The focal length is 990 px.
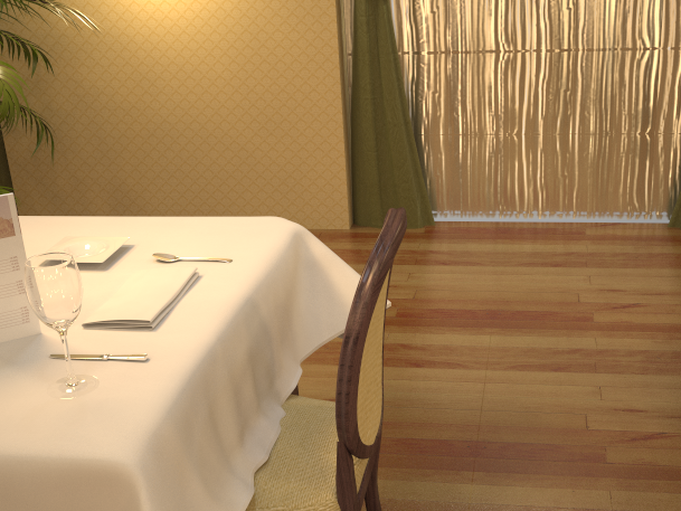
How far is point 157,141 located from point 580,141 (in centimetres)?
195

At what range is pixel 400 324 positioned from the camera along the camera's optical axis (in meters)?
3.62

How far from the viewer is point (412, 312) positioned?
3.72 m

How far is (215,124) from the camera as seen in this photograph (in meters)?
4.59

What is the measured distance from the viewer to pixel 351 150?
4611mm

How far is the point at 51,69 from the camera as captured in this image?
4.45m

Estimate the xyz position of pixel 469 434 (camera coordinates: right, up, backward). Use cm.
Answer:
(38, -52, -287)

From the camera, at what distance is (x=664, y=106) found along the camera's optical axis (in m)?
4.35

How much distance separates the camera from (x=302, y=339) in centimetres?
231

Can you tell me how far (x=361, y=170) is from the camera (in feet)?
15.0

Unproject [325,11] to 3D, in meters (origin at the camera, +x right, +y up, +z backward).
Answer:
(-0.06, 1.04, -4.32)

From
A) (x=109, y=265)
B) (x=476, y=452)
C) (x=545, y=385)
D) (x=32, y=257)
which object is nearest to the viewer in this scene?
(x=32, y=257)

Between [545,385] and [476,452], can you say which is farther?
[545,385]

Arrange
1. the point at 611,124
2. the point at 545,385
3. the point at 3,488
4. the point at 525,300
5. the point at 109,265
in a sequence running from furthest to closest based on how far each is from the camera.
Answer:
1. the point at 611,124
2. the point at 525,300
3. the point at 545,385
4. the point at 109,265
5. the point at 3,488

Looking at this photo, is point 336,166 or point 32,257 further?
point 336,166

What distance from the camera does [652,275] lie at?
12.8 ft

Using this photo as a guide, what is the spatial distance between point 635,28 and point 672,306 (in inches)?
52.3

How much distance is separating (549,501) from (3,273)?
1483 mm

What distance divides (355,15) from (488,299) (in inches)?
55.7

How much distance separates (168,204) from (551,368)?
2258mm

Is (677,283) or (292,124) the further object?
(292,124)

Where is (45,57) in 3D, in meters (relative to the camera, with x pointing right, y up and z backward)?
(-1.28, 0.86, -4.43)

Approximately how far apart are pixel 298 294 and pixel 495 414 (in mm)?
941
